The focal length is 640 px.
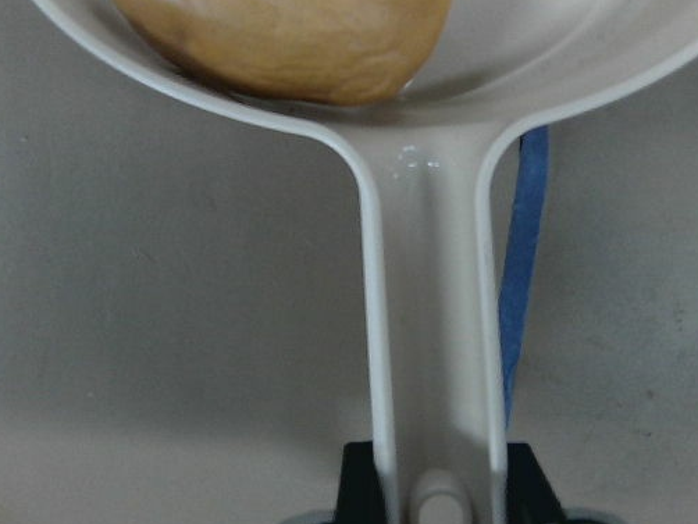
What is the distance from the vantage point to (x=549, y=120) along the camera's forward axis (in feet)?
0.494

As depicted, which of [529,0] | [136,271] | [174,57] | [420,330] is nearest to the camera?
[420,330]

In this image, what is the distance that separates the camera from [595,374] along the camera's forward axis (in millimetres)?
221

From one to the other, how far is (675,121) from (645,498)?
0.436ft

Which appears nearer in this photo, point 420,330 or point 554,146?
point 420,330

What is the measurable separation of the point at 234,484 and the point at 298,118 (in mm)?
128

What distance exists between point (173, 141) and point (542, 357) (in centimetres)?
14.4

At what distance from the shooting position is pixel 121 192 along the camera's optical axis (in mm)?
214

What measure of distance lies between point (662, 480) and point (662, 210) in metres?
0.096

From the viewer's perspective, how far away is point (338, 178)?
0.702 ft

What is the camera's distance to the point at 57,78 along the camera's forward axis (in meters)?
0.210

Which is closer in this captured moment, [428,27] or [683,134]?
[428,27]

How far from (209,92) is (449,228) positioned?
73mm

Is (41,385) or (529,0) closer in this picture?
(529,0)

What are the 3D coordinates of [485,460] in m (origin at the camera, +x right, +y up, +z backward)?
(0.029, -0.042, -0.136)

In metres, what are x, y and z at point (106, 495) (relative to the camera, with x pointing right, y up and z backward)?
(-0.082, -0.079, -0.225)

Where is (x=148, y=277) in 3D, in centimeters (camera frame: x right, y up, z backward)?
(-6.6, -0.5, -21.7)

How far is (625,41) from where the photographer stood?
0.585ft

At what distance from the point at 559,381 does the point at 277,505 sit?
10.7cm

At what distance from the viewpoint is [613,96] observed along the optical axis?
0.153m

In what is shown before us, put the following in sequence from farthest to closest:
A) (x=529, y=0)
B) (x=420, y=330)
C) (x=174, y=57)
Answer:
(x=529, y=0)
(x=174, y=57)
(x=420, y=330)

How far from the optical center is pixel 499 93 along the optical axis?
188 millimetres

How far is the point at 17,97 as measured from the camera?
0.692ft
